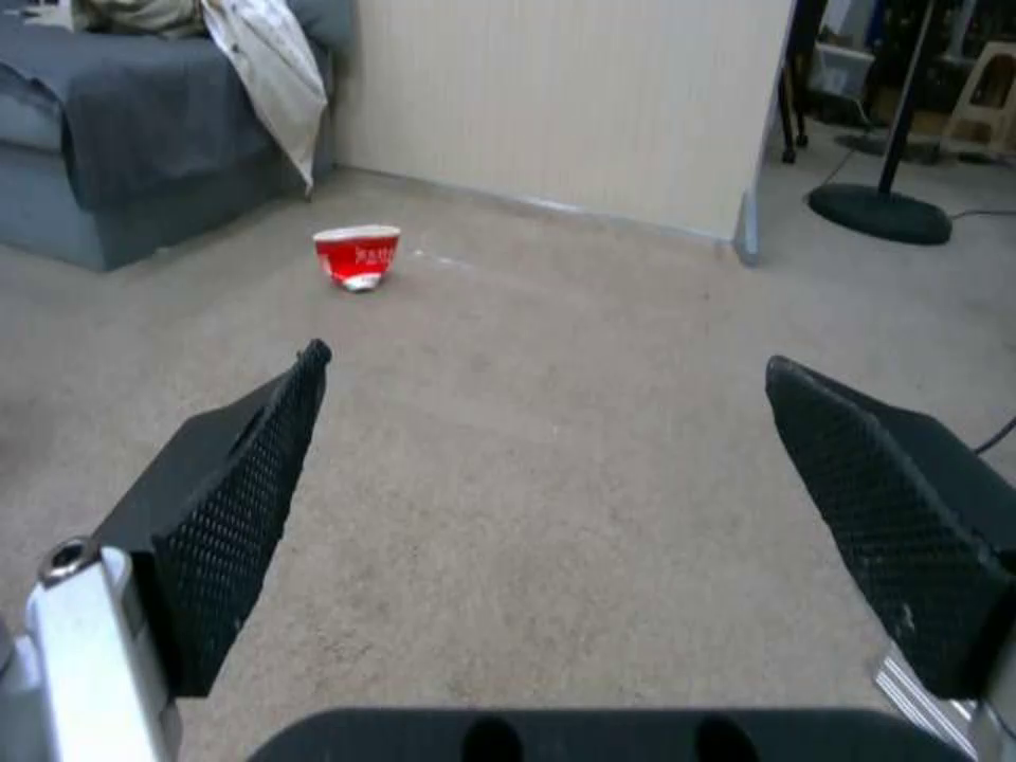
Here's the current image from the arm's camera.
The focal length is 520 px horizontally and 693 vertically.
The longest measurement of the red cup is around 13.6 cm.
